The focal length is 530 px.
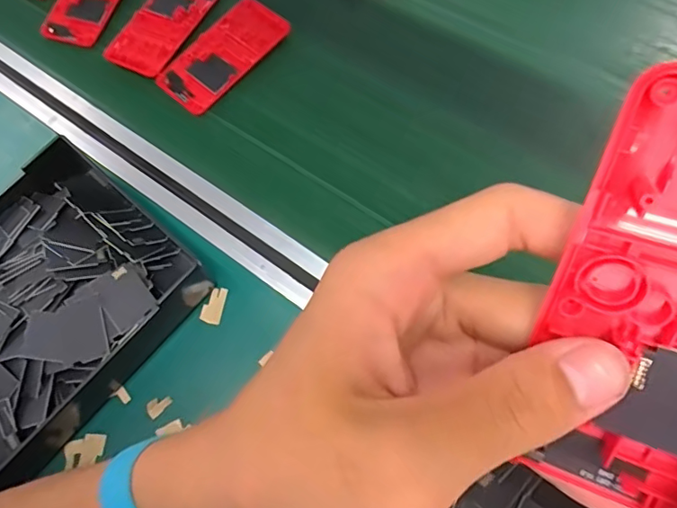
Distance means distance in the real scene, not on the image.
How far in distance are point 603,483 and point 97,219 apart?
0.338m

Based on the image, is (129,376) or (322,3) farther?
(322,3)

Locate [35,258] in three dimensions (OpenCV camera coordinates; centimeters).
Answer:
(-21.3, 0.3, 35.4)

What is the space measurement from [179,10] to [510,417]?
480 mm

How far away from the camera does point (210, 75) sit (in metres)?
0.455

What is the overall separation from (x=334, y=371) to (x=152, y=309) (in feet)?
0.735

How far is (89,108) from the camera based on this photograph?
47.0 centimetres

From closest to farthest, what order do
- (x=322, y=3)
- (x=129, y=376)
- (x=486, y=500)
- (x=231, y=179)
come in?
(x=486, y=500), (x=129, y=376), (x=231, y=179), (x=322, y=3)

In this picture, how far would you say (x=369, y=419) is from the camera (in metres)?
0.142

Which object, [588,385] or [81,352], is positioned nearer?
[588,385]

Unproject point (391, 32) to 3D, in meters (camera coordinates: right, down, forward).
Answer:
(0.049, -0.206, 0.487)

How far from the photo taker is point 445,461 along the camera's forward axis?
0.436 ft

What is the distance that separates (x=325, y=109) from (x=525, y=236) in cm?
33.7

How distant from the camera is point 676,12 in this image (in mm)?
478

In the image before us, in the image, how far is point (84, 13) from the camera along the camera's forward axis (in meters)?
0.490

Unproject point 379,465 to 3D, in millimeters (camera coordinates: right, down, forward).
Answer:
(10, 51, 134)

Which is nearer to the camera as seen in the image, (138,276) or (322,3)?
(138,276)

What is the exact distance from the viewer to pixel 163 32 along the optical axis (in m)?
0.474

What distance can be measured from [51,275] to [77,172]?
4.24 inches

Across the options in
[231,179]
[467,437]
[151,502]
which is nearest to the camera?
[467,437]

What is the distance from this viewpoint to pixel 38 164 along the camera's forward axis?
37.8 cm

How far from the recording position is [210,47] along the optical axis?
470mm

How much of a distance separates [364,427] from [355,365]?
0.017 metres
